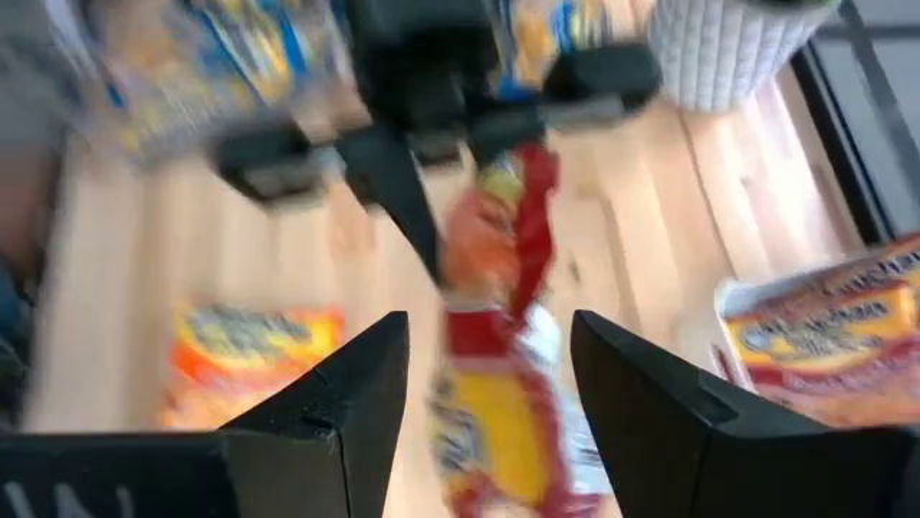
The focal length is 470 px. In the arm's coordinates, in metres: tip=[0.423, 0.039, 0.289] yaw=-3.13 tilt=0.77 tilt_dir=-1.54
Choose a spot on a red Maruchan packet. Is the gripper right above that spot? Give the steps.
Red Maruchan packet: at (512, 441)
Going straight down, the gripper lands at: (493, 369)
Offset right in the image ≈ 0.006 m
Offset up in the image ≈ -0.021 m
Image right, in the arm's axes = (cos(yaw), sin(yaw)) = (cos(-3.13), sin(-3.13)) = (-1.000, -0.012)
Image up, in the arm's axes = (-sin(yaw), cos(yaw)) = (0.012, -1.000)
Move = offset right × image right + offset up × image up = 0.006 × (-1.000, -0.012) + (-0.021) × (0.012, -1.000) = (-0.006, 0.021) m
Target = tip + move = (0.423, 0.039) + (-0.006, 0.021) = (0.417, 0.060) m
Distance to move = √((-0.006)² + 0.021²) = 0.022 m
Lined up (within 0.02 m)? 0.022 ≥ 0.02, so no
